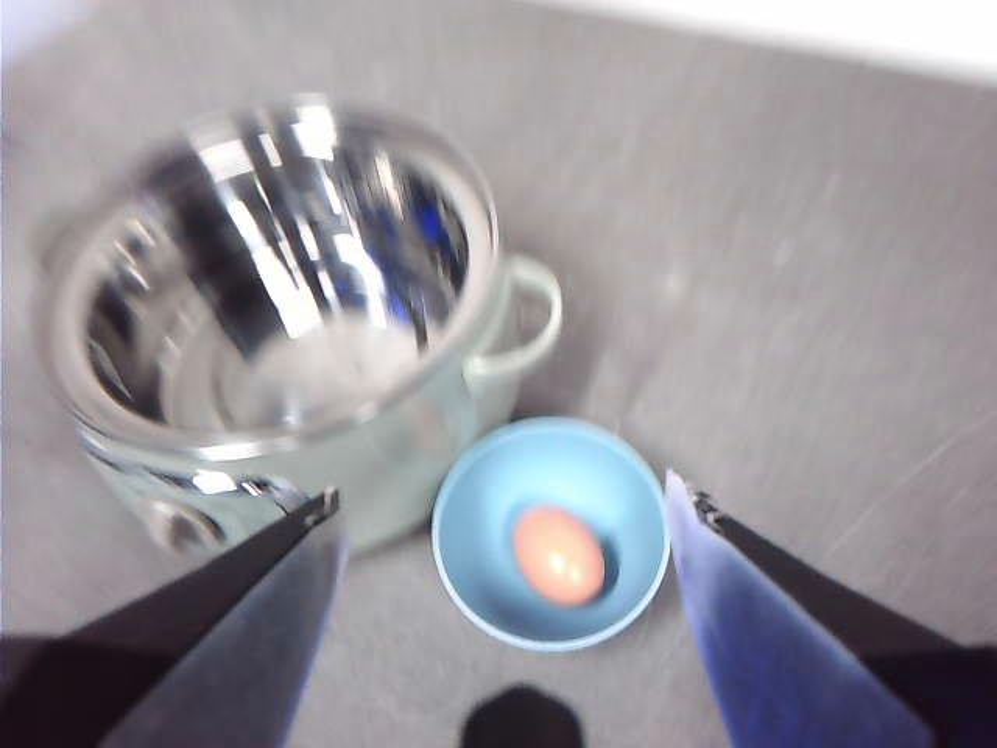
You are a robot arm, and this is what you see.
in-hand camera vertical offset from the tool axis to the plate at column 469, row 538 - 14.9 cm down
fingertip-to-reddish-brown egg distance - 24.1 cm
the plate offset left or right of the gripper - 2.2 cm to the left
the plate forward offset from fingertips along the approach axis - 20.5 cm
